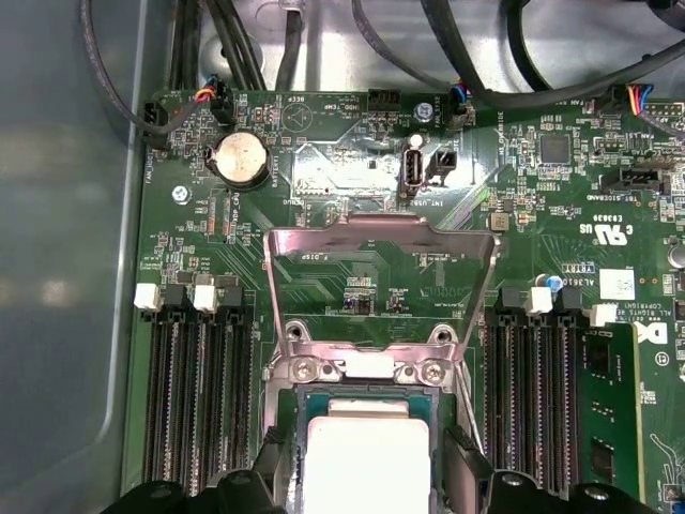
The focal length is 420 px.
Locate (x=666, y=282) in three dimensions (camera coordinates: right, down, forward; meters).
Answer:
(0.124, 0.008, 0.160)

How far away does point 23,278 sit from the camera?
0.111 m

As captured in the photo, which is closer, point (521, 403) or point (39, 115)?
point (39, 115)

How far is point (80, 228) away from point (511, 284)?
15.2 cm

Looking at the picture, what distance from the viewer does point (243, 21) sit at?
0.193 meters

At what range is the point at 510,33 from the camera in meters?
0.180

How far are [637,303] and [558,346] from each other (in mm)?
37

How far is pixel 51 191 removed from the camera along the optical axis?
0.121 metres

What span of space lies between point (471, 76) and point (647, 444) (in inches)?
5.80

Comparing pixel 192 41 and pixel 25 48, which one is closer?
pixel 25 48

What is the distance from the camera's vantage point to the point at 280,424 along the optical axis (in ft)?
0.507

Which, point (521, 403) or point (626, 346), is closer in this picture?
point (626, 346)

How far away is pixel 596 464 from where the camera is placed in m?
0.140

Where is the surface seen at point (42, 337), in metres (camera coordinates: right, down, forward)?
(-0.085, 0.021, 0.118)

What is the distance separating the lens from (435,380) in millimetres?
152

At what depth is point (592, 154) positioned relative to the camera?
16.6cm

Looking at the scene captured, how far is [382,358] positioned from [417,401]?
20mm

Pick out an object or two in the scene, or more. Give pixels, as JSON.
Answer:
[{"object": "cpu cover", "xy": [381, 226]}]
